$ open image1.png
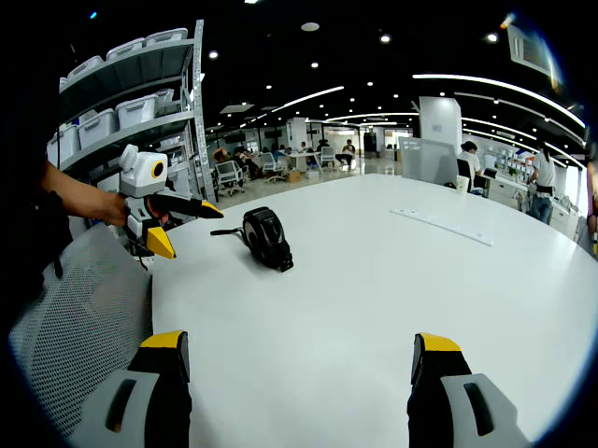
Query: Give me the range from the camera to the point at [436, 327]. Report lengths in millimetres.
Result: About 161 millimetres.
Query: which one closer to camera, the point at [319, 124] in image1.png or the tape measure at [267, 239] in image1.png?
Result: The tape measure at [267, 239] in image1.png.
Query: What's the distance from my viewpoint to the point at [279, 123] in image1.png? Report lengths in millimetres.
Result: About 5358 millimetres.
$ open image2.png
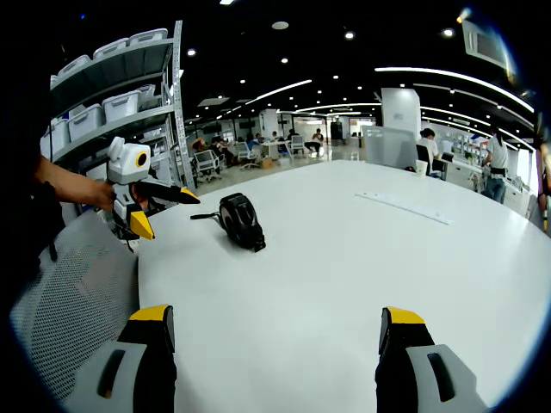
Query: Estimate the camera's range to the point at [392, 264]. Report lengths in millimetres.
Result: About 218 millimetres.
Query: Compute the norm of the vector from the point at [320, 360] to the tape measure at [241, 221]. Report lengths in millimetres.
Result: About 236 millimetres.
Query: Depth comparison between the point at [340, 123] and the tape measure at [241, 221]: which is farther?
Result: The point at [340, 123].
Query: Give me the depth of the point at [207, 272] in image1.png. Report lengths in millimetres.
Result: About 314 millimetres.
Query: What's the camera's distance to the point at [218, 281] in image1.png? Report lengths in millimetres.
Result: About 288 millimetres.
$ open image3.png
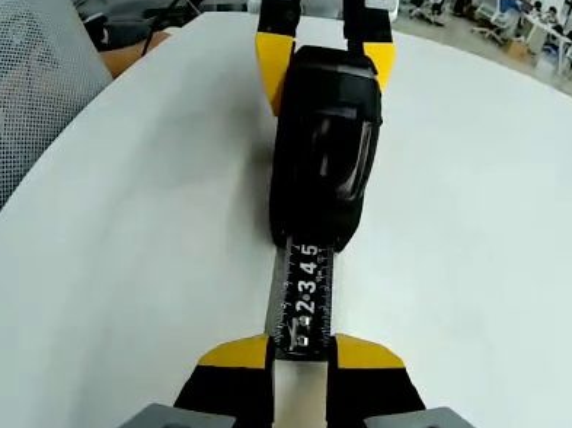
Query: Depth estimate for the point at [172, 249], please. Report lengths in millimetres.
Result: About 160 millimetres.
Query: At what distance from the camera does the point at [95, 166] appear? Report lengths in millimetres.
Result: About 196 millimetres.
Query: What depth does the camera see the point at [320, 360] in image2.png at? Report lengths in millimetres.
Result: About 126 millimetres.
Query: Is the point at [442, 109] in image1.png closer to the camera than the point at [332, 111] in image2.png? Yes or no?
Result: Yes.
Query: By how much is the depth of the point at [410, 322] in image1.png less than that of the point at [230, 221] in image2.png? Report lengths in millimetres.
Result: 152 millimetres.
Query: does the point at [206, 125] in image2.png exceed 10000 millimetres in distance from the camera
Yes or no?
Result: No.
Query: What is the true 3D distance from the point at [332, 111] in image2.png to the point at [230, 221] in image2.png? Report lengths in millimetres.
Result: About 6111 millimetres.
